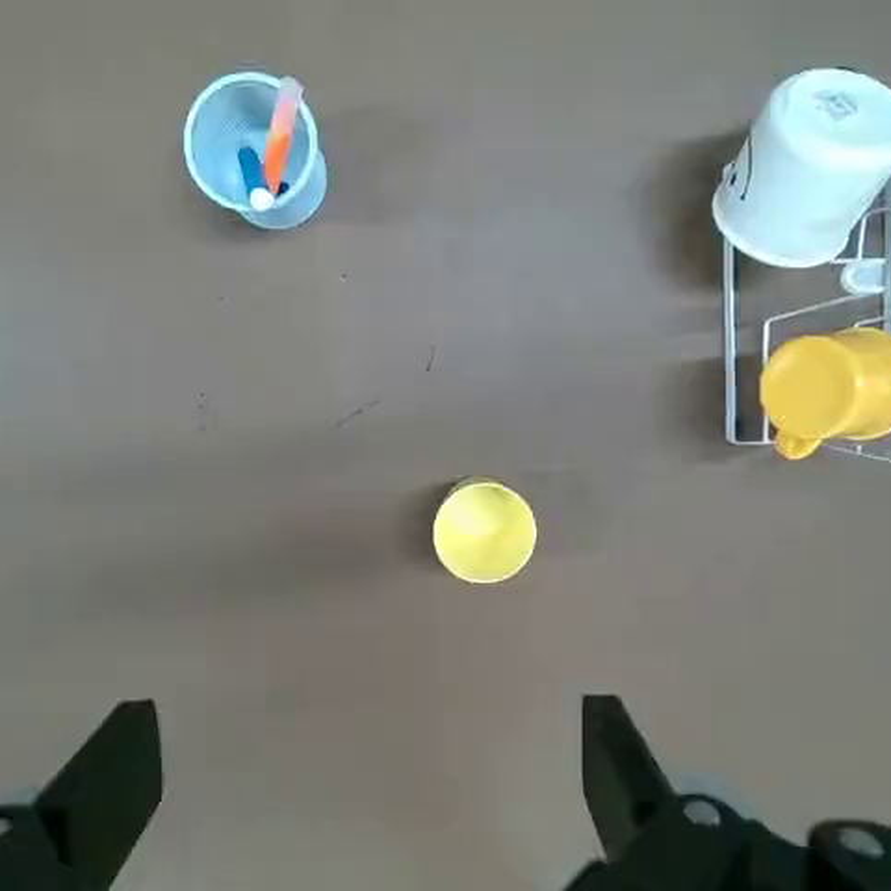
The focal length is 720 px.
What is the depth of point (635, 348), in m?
0.590
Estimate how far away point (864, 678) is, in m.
0.632
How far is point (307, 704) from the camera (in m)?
0.647
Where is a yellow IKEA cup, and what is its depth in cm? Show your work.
Location: (483, 531)
Edge pixels: (433, 531), (537, 531)
Span in pixels = 537 − 433 = 104 px
True span ≈ 7.9 cm
Distance = focal length × true span ÷ span in pixels = 720 × 7.9 ÷ 104 = 54.7 cm
